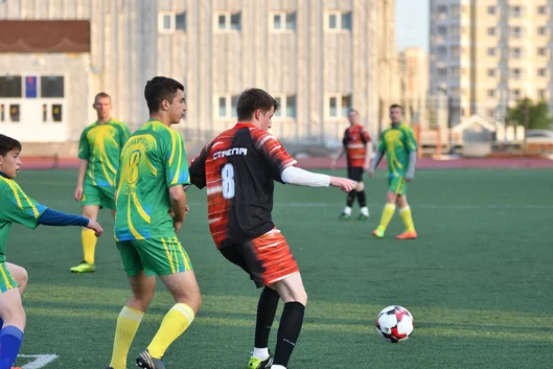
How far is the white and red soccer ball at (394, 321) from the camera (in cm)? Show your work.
Edge pixels: (375, 323), (413, 323)
Actual size ≈ 26.6 cm
Apparent size = 413 - 375 = 38 px
Focal length ≈ 2130 px
Distance from the camera = focal length · actual size / apparent size = 2130 · 26.6 / 38 = 1491.0 cm
